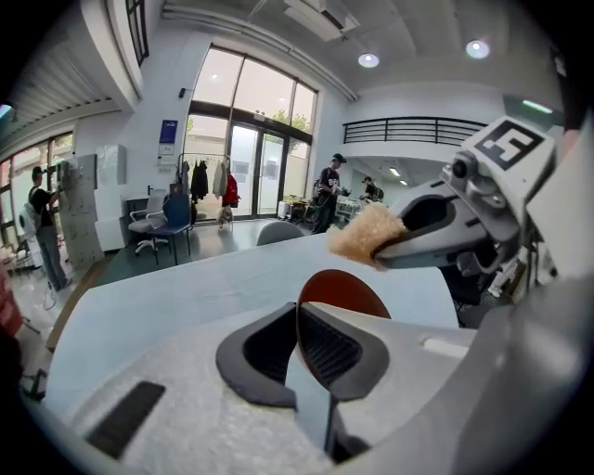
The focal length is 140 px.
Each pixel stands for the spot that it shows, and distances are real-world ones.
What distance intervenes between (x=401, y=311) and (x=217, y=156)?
11.569 ft

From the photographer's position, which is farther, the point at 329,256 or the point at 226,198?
the point at 226,198

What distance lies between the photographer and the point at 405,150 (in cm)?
309.5

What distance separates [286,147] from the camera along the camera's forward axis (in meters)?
3.729

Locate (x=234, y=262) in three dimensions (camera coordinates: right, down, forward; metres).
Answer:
(-0.199, 0.093, 0.416)

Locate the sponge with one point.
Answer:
(366, 233)

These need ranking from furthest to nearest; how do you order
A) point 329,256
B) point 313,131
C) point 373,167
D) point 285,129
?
point 373,167 → point 313,131 → point 285,129 → point 329,256

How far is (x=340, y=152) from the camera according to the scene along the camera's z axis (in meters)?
4.610

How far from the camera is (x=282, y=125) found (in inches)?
133.94

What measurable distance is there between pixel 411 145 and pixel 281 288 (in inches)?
195.32

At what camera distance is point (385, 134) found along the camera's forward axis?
339.9 centimetres

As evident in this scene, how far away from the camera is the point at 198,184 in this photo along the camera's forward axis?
230.5 centimetres

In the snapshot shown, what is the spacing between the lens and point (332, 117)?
157.75 inches

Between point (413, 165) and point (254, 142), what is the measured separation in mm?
4918

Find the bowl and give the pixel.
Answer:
(342, 290)

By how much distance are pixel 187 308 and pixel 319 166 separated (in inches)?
187.24

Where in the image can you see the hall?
(327, 189)

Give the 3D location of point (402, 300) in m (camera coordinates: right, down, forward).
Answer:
(0.295, 0.190, 0.317)

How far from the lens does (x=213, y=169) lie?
2601 mm

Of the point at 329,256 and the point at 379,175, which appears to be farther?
the point at 379,175
